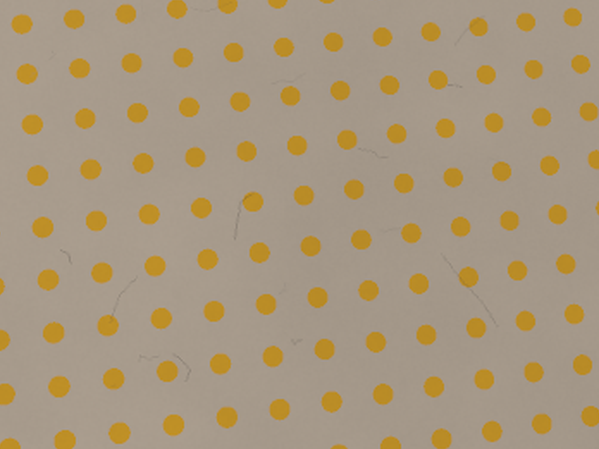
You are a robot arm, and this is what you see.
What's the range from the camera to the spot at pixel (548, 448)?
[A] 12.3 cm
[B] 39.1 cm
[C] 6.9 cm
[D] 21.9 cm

[D]

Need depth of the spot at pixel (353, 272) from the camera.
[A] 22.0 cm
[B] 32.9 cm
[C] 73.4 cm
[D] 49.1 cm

[A]

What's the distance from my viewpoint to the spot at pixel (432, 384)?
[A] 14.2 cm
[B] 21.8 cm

[B]

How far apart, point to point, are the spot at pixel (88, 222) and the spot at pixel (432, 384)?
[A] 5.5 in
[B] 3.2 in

[B]

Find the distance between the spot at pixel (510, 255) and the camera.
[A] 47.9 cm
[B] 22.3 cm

[B]

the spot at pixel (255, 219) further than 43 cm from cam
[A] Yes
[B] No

[B]

